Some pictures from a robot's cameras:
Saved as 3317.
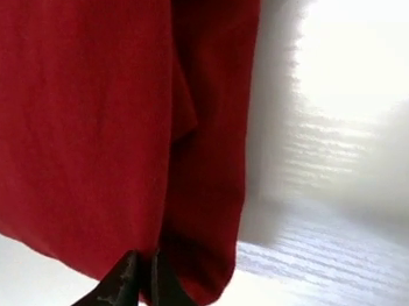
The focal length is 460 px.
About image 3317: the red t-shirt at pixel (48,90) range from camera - 16.2 centimeters
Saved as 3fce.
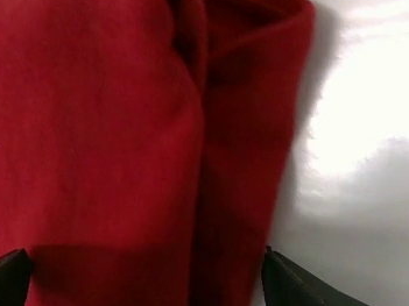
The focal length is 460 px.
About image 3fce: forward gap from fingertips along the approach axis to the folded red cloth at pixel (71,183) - 0.9 centimeters
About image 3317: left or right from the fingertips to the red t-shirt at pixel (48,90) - left
